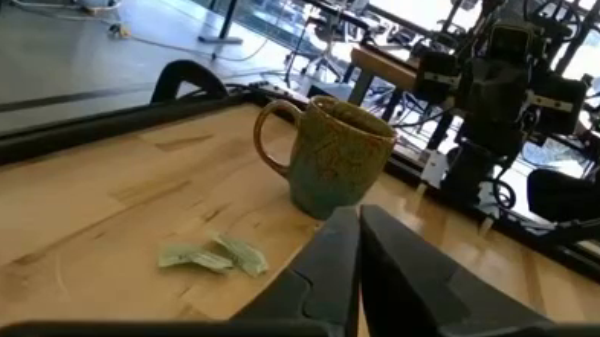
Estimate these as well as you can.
The image puts the surface at (385,69) at a depth of one hundred ninety-nine centimetres.
In the depth comparison of the surface at (596,221) and the surface at (28,34), the closer one is the surface at (596,221).
Between the surface at (460,101) and the surface at (17,83), the nearer to the camera turns out to be the surface at (460,101).
Looking through the camera, the surface at (332,28) is about four hundred twenty-three centimetres away.
Along the camera's viewing axis, the surface at (156,160) is fifty-one centimetres out.
